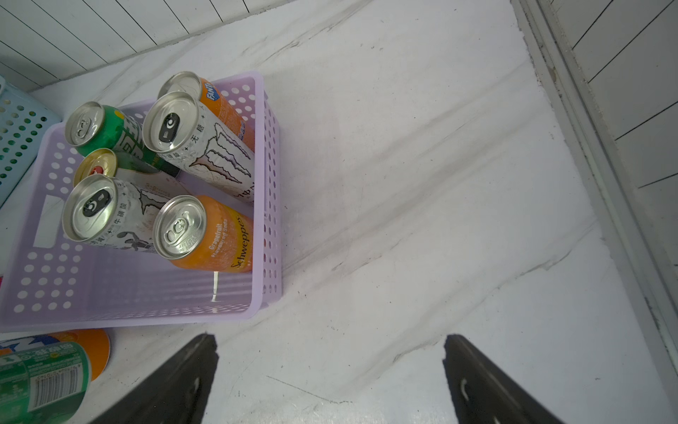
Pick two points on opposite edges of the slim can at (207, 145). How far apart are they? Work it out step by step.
Physical size ≈ 5.2 cm
Edge pixels: (190, 173), (222, 122)
Size in the image = sqrt((222 - 190)^2 + (173 - 122)^2) = 60 px
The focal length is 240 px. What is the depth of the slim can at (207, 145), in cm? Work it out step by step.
Distance = focal length * physical size / size in the image = 240 * 5.2 / 60 = 20.8 cm
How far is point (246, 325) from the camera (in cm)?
28.9
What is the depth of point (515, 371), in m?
0.225
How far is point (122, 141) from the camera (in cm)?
28.1
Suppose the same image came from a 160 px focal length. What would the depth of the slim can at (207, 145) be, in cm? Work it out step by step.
Distance = focal length * physical size / size in the image = 160 * 5.2 / 60 = 13.9 cm
